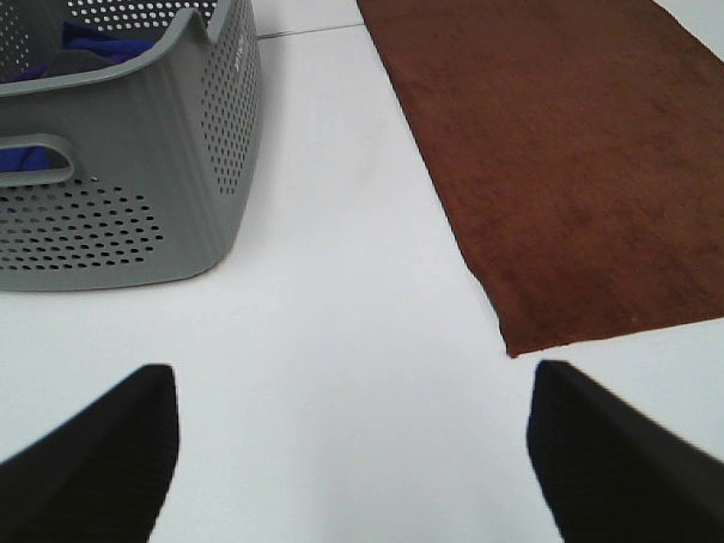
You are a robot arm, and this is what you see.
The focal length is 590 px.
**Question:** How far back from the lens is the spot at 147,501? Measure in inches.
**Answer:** 4 inches

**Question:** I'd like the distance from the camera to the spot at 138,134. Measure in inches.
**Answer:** 14 inches

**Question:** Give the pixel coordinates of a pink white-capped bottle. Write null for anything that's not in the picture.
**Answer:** null

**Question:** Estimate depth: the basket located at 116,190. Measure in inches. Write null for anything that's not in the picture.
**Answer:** 15 inches

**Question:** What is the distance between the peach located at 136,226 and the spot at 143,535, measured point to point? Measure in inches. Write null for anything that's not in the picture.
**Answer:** null

